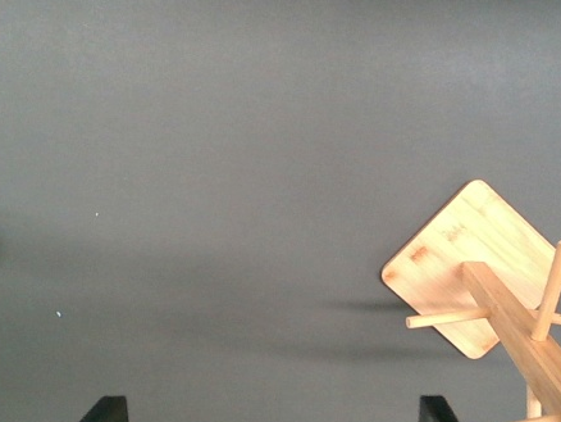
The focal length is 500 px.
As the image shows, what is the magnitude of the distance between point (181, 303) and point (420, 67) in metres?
0.402

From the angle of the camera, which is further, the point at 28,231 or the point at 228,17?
the point at 28,231

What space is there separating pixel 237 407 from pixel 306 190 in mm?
304

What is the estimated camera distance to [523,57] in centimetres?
52.7

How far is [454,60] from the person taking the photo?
538mm

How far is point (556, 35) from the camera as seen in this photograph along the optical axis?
0.518 metres

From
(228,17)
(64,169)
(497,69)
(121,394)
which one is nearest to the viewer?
(497,69)

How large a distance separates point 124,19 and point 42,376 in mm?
484

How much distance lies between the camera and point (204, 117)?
0.590 m

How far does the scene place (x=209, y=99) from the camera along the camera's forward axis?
1.920 feet

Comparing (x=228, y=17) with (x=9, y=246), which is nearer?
(x=228, y=17)

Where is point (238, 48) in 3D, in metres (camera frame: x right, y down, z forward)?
(-0.047, -0.183, 0.571)

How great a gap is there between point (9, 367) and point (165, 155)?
0.382 m

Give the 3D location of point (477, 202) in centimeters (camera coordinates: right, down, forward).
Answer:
(22.0, -1.0, 54.8)

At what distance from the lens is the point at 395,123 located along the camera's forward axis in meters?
0.558

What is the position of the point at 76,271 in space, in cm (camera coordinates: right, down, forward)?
(-26.5, 7.9, 64.9)

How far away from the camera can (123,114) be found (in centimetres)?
60.4

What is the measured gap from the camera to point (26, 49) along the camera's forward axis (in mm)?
609

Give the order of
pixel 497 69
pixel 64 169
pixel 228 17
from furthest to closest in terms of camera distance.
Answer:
pixel 64 169 → pixel 228 17 → pixel 497 69

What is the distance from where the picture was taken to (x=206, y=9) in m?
0.569

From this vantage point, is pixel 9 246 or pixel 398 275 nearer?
pixel 398 275

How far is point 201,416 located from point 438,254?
0.379 meters

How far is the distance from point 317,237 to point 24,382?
0.463 metres
